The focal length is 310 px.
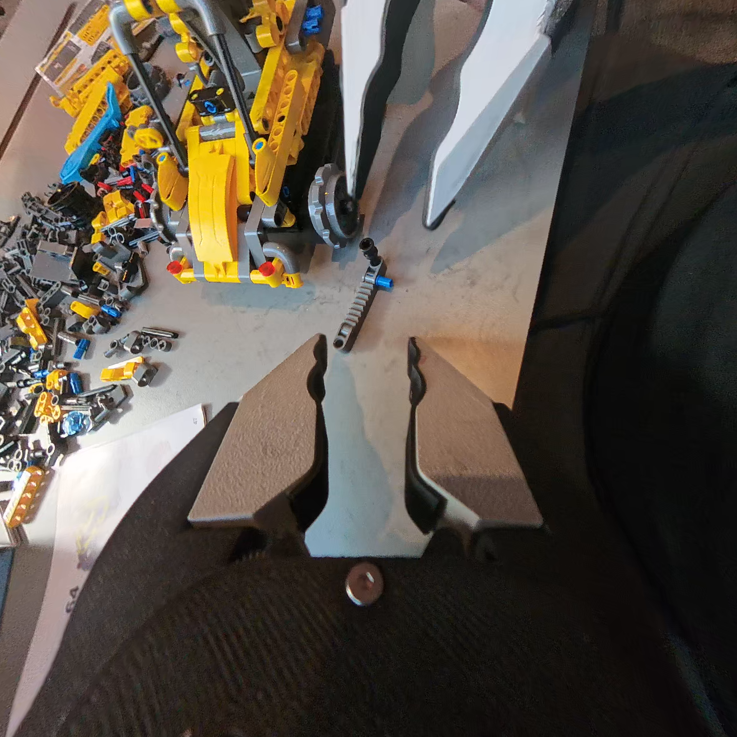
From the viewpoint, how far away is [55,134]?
1.083 ft

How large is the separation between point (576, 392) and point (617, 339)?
0.043m

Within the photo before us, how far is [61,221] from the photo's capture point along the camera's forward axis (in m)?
0.264

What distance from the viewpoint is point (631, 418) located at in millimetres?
164

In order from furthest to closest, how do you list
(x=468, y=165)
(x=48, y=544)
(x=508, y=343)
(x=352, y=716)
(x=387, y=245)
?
(x=48, y=544), (x=387, y=245), (x=508, y=343), (x=468, y=165), (x=352, y=716)

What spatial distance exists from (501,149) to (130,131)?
0.719ft

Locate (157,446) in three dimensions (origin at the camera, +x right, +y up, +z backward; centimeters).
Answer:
(-13.1, -4.9, -19.3)

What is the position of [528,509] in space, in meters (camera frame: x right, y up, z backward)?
(0.034, -0.030, -0.065)

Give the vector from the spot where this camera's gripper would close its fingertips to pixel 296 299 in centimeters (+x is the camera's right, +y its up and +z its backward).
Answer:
(-4.3, 2.7, -3.4)

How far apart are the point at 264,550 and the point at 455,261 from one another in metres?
0.150

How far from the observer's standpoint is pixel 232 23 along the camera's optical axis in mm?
145

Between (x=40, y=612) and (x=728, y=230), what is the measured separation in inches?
16.81

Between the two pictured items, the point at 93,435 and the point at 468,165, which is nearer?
the point at 468,165

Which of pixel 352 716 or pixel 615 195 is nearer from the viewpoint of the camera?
pixel 352 716

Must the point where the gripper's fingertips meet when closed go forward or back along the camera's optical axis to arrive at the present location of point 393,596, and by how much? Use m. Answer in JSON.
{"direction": "back", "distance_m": 0.104}

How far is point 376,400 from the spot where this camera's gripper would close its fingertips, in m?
0.032

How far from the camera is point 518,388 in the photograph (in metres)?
0.239

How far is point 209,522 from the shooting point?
0.062 metres

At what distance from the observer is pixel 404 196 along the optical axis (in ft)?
0.587

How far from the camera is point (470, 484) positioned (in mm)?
70

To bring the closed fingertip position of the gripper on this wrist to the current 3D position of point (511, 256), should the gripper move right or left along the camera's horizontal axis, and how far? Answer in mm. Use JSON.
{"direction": "right", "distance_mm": 70}

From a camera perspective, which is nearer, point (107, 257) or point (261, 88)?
point (261, 88)

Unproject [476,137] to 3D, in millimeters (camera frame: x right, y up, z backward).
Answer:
(40, 85, -114)

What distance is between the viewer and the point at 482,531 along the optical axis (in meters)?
0.062

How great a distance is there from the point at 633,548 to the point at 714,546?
0.202 feet

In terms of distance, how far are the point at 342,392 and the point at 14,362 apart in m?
0.290

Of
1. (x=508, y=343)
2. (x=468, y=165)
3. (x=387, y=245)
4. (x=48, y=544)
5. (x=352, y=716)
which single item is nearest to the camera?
(x=352, y=716)
